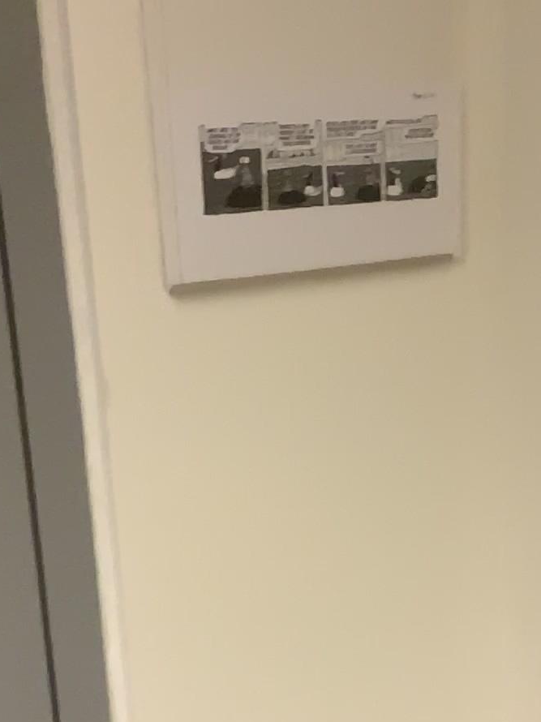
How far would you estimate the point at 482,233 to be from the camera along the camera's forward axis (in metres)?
0.93

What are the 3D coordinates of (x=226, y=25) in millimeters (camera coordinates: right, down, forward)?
(-27, -203, 824)

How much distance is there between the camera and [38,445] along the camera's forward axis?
2.73 feet

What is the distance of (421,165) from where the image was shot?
900mm

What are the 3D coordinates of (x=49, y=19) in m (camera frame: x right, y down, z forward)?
(-0.13, -0.20, 0.79)

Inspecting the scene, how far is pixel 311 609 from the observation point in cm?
91

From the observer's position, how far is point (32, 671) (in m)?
0.85

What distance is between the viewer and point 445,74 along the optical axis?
90 centimetres

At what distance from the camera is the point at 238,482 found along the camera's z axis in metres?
0.87

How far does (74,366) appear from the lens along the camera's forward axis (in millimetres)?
830

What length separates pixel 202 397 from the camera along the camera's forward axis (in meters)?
0.85

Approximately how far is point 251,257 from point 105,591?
0.24 m

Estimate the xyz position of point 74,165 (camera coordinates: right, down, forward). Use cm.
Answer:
(-12, -12, 81)
